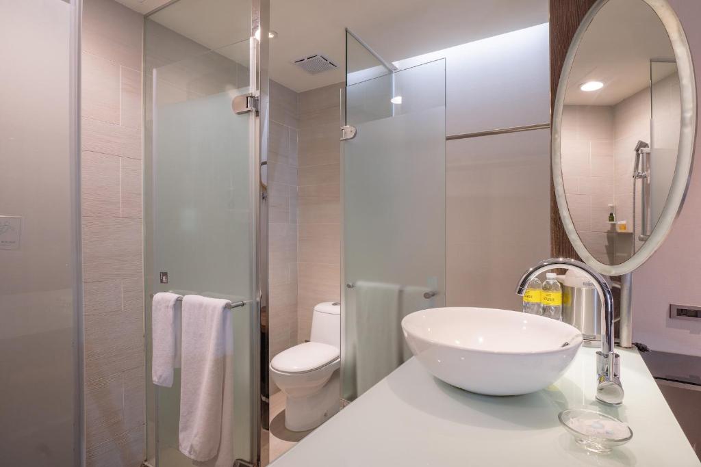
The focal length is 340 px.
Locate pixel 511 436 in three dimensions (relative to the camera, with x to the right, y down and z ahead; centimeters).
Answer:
(27, 34, 56)

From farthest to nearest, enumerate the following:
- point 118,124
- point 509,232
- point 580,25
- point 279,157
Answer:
point 279,157
point 509,232
point 118,124
point 580,25

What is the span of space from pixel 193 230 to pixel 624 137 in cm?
167

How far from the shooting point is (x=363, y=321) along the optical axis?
1.76m

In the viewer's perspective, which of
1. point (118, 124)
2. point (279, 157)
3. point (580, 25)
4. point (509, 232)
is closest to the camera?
point (580, 25)

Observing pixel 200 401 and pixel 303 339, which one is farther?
pixel 303 339

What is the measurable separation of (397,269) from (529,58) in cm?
146

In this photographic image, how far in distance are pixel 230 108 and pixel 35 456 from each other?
1.26 meters

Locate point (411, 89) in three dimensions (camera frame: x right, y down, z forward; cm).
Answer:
(30, -70, 164)

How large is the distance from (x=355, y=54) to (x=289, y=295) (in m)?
1.81

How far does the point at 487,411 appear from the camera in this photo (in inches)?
25.2

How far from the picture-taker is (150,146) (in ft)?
5.05

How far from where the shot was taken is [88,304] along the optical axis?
1349 millimetres

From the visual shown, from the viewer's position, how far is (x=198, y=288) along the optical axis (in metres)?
1.47

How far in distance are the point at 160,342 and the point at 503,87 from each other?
228cm

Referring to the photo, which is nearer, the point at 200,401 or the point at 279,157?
the point at 200,401

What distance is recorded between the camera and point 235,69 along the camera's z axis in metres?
1.37

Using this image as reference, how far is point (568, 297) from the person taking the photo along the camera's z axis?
1113 millimetres

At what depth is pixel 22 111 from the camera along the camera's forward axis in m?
0.85

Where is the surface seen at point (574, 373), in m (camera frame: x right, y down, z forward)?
(0.56, 0.35, 0.83)

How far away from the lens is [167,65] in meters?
1.54

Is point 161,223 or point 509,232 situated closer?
point 161,223

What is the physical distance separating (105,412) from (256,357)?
2.37 ft
